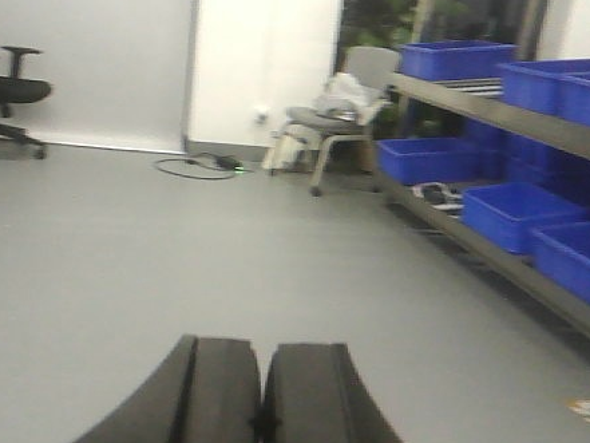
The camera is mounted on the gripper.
Question: I want to know how far the metal shelf rack at pixel (x=546, y=123) is from the surface at (x=281, y=439).
Answer: 2.50 metres.

Question: How far away does the metal shelf rack at pixel (x=546, y=123) sit from the point where this was shot?
Answer: 2.40 metres.

Question: Work out whether the surface at (x=392, y=303) or the surface at (x=281, y=439) is the more distant one.
Answer: The surface at (x=392, y=303).

Question: is the surface at (x=22, y=275) behind the surface at (x=250, y=254) depth-wise
Answer yes or no.
Answer: No.

Question: Can you measure the surface at (x=551, y=245) to the surface at (x=250, y=254)?
Answer: 1.18 metres.

Question: Straight-line distance, the surface at (x=406, y=291) to the surface at (x=250, y=276)?
Answer: 0.62 metres.

Question: Work out how far the surface at (x=250, y=276) is from the camera's viewpoint.
Answer: 2.62 metres.

Question: Can you tell how far the surface at (x=551, y=245) is from the camera?
Answer: 2.45 metres.

